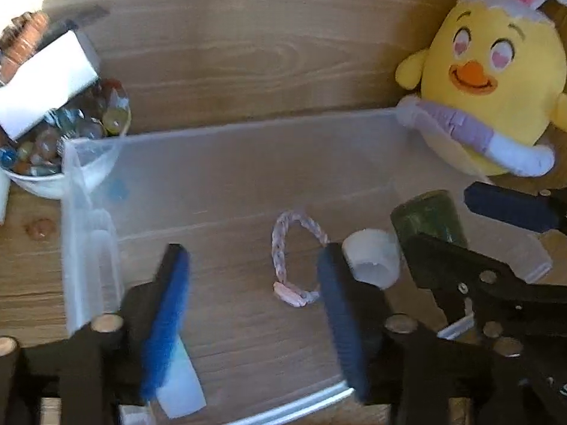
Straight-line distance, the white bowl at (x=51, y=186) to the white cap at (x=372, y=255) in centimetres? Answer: about 20.3 centimetres
